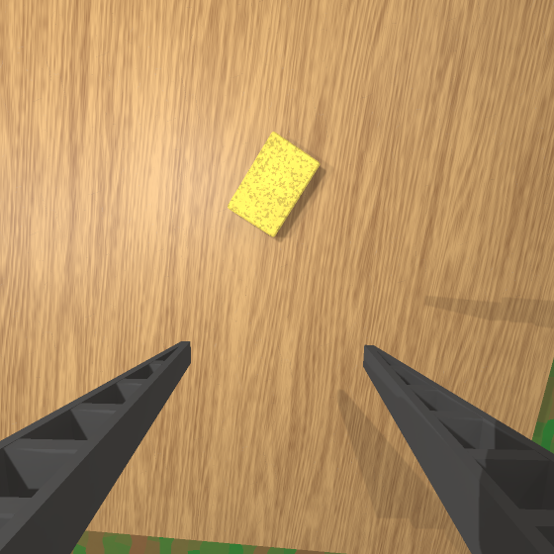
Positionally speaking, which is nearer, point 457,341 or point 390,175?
point 390,175

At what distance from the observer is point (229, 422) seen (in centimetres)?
42.2

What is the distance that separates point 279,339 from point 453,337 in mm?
246

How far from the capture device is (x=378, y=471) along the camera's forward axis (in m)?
0.438

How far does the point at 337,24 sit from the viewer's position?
0.356 metres

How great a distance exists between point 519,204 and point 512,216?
17mm

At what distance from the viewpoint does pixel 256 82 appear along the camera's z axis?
1.188ft

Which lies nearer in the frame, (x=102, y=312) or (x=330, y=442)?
(x=102, y=312)

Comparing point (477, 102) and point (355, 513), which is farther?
point (355, 513)

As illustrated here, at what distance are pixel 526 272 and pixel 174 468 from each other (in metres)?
0.572

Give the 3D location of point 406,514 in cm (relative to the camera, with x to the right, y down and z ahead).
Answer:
(19.8, 36.5, 44.9)

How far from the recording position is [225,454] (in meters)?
0.428

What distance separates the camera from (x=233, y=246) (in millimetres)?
388

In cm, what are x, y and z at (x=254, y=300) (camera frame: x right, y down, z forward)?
(-3.0, 3.2, 39.9)

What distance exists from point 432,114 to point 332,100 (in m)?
0.129

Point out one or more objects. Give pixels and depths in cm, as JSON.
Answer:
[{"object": "sponge", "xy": [273, 184], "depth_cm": 35.3}]

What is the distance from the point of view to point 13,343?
0.398 m

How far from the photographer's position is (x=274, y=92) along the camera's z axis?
36.4cm
